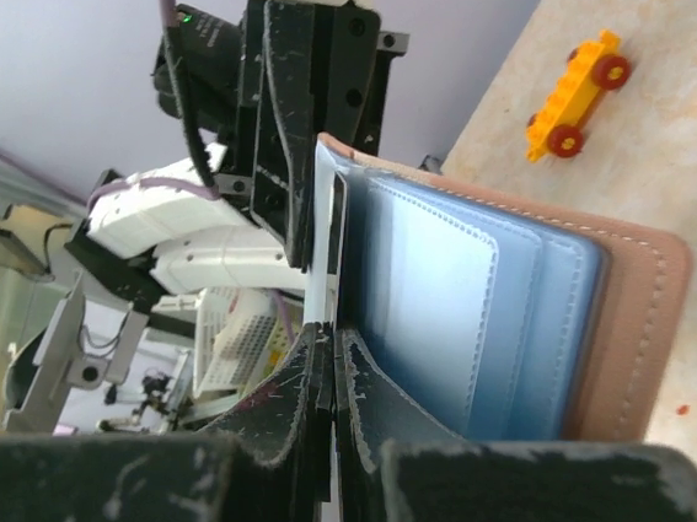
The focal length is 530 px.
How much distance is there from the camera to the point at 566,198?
0.448 meters

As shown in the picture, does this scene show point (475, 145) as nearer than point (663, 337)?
No

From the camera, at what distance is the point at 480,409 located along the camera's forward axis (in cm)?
9.6

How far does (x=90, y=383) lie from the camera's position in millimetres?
776

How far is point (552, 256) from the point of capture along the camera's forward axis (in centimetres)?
7.9

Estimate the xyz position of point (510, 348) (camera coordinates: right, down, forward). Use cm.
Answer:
(2.7, 1.4, 8.9)

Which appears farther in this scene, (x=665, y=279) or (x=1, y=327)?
(x=1, y=327)

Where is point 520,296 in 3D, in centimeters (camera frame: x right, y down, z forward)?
(2.8, 0.6, 8.6)

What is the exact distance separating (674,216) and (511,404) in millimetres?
313

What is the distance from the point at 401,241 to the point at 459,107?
67.5 cm

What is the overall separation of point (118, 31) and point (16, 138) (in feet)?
0.714

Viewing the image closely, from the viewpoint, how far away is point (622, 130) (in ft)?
1.348

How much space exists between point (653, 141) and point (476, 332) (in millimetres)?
356

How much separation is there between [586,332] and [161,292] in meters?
0.538

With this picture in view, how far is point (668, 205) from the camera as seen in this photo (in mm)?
345

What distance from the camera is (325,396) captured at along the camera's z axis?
0.098m

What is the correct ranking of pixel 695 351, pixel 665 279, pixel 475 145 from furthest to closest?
1. pixel 475 145
2. pixel 695 351
3. pixel 665 279

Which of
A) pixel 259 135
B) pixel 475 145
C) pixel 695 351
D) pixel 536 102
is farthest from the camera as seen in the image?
pixel 475 145

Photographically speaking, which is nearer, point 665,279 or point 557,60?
point 665,279

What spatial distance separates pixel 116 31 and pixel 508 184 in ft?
1.689

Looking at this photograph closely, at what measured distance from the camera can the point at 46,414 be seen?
65.9 cm

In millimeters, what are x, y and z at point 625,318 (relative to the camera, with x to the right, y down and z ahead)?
(39, 8, 74)

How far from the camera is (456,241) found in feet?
0.336
